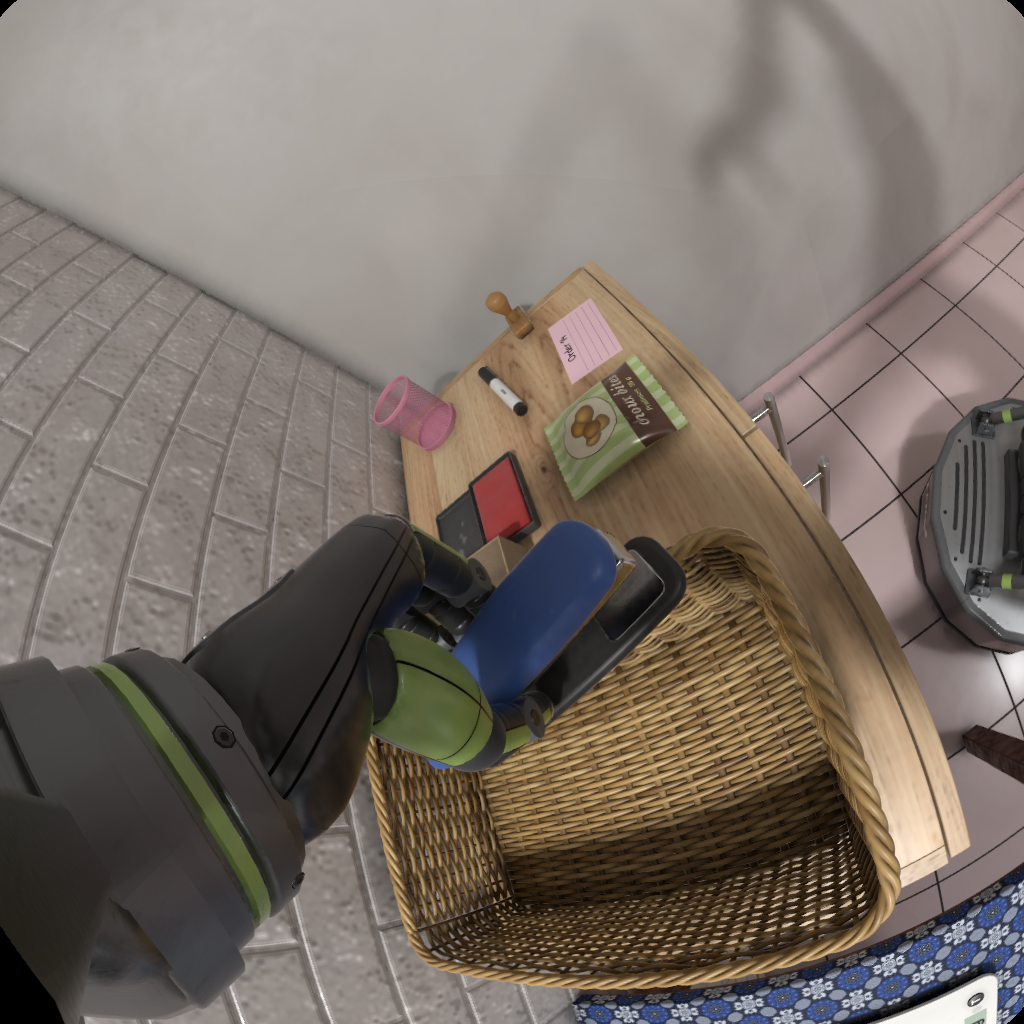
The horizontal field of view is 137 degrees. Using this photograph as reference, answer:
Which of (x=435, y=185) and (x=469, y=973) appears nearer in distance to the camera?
(x=469, y=973)

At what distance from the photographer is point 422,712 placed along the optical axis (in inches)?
3.60

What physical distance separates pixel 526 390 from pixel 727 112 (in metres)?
0.667

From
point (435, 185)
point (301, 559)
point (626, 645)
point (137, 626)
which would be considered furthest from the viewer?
point (435, 185)

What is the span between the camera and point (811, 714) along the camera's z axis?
0.740ft

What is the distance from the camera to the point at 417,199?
531 mm

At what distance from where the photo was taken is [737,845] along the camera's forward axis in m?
0.219

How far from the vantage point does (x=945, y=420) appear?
0.702 metres

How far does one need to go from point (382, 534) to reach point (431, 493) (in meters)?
0.500

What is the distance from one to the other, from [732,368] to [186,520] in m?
1.167

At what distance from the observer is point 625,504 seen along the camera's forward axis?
0.399 metres

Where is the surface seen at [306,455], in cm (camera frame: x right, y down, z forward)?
(-28.1, -7.7, 53.9)

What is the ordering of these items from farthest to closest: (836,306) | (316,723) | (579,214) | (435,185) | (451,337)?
(836,306), (451,337), (579,214), (435,185), (316,723)

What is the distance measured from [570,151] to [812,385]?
3.124 ft

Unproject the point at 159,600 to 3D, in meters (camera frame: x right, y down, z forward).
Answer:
(-0.310, 0.078, 0.283)

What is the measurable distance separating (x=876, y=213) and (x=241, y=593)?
4.882ft

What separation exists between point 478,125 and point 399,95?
12.8 cm

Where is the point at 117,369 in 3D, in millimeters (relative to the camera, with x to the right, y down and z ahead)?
(-466, -168, 335)

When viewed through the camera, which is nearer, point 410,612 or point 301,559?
point 410,612

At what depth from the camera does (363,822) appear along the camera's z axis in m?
0.308

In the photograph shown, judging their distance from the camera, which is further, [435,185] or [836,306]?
[836,306]

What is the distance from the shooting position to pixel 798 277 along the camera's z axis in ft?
2.534

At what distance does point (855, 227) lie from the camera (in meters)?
0.656
